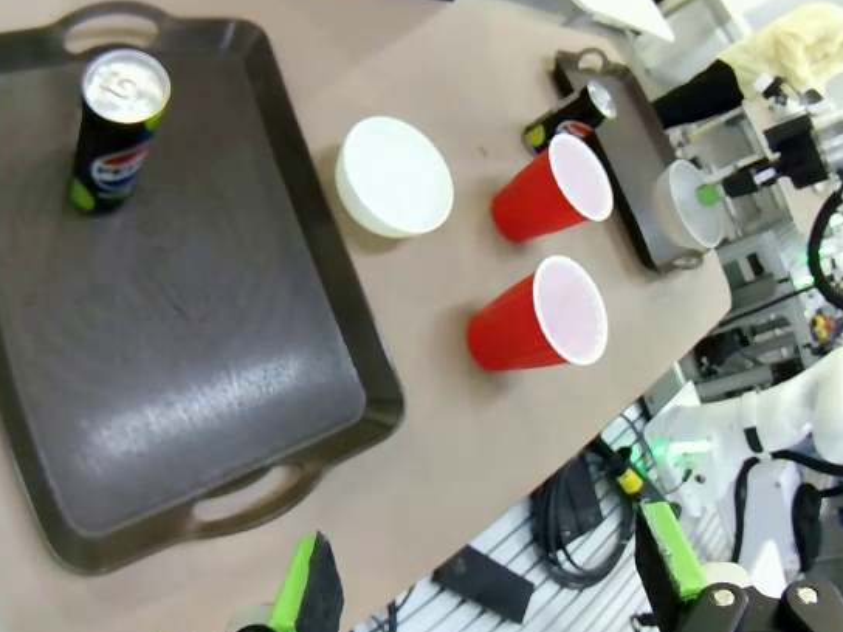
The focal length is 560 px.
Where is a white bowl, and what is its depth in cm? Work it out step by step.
Location: (391, 175)
Edges: (347, 134), (438, 225)
Span in the image = sqrt((438 - 347)^2 + (225 - 134)^2) = 129 px
Actual span ≈ 11.8 cm
Depth = focal length * actual span / span in the image = 560 * 11.8 / 129 = 51.2 cm
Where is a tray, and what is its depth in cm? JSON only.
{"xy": [182, 346], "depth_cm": 37.6}
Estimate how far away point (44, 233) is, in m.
0.315
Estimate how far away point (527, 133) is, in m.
0.750
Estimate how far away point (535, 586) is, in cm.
74.4
